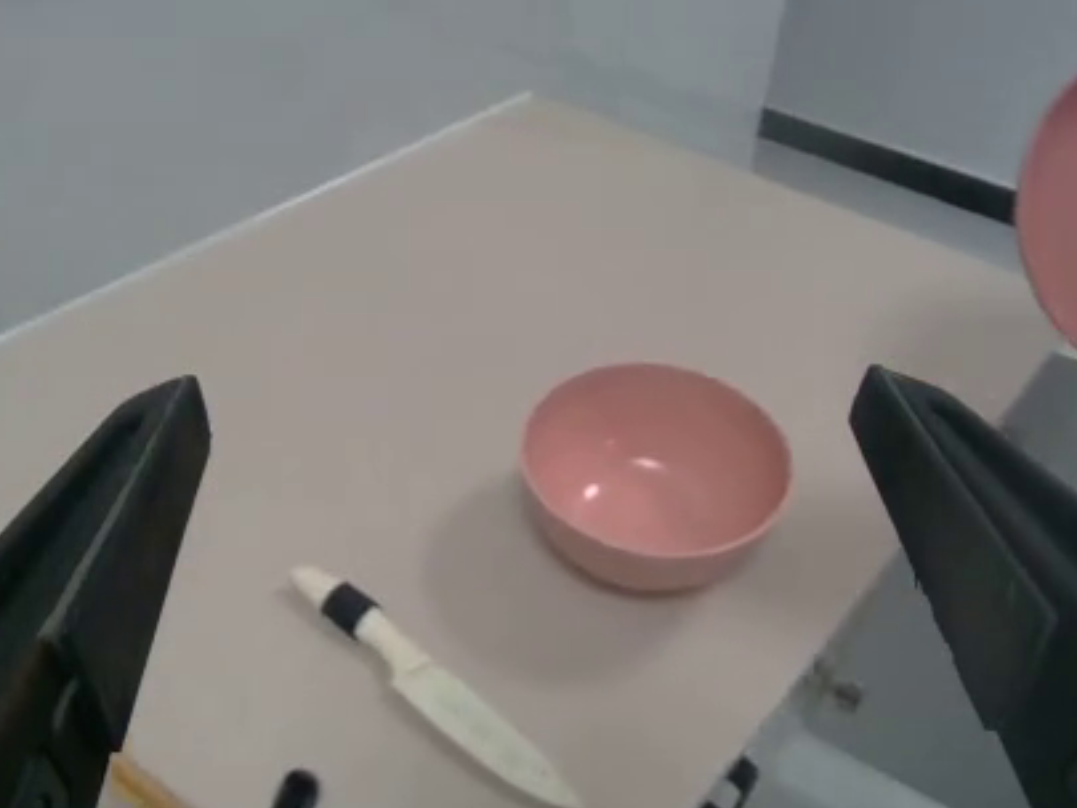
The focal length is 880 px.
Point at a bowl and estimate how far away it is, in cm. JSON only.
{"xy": [652, 453], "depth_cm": 55.6}
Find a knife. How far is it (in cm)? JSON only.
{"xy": [453, 708], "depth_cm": 44.8}
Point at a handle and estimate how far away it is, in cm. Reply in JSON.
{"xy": [347, 604], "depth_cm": 48.9}
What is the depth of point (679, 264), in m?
0.790
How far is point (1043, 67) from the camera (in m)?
1.231
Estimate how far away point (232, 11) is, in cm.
70.9
